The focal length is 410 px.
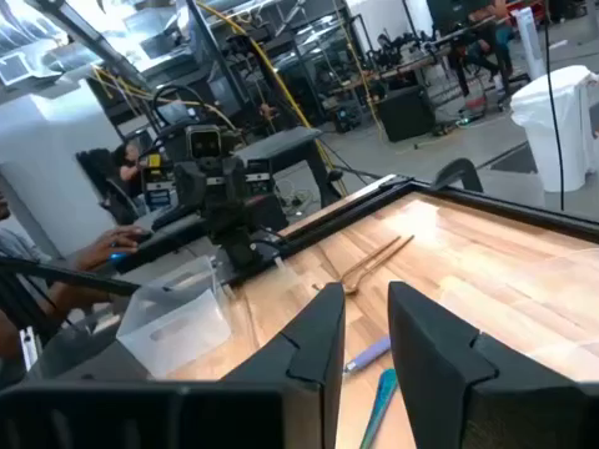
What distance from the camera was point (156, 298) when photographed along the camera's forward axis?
73.3 centimetres

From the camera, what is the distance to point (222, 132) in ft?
2.025

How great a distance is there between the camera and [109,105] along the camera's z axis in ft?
15.491

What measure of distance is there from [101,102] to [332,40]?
105.94 inches

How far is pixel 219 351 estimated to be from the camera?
57.6 cm

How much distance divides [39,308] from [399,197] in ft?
2.237

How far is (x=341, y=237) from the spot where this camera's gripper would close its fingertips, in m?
0.650

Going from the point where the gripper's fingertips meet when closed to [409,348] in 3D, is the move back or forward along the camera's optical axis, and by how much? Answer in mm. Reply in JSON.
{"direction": "back", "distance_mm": 25}

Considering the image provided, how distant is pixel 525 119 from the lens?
2131 millimetres

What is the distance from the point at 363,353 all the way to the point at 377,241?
28.2 cm

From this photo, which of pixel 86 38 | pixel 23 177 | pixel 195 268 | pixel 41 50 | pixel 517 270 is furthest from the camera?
pixel 23 177

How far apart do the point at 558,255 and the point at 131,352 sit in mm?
550

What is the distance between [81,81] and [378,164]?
139.91 inches

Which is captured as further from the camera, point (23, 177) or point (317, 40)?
point (23, 177)

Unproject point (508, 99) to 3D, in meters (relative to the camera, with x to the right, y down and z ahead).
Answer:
(2.285, -1.371, 4.207)

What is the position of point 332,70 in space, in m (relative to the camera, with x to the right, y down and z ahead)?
(0.395, -1.799, 4.690)

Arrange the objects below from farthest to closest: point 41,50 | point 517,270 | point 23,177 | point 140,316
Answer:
point 23,177 > point 41,50 > point 140,316 > point 517,270

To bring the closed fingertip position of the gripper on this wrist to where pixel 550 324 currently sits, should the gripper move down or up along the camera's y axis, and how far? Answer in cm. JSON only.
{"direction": "down", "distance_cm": 7.3}

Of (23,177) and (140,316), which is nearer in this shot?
(140,316)

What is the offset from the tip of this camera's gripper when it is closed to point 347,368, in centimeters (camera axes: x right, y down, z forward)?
(3.1, 13.2, 31.0)

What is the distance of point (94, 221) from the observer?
515.1 centimetres

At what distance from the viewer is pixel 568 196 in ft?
7.027

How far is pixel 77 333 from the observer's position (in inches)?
28.54

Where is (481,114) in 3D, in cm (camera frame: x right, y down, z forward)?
(204.4, -124.2, 436.3)

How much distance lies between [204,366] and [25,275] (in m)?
0.361

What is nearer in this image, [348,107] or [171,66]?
[171,66]

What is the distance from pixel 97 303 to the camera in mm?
771
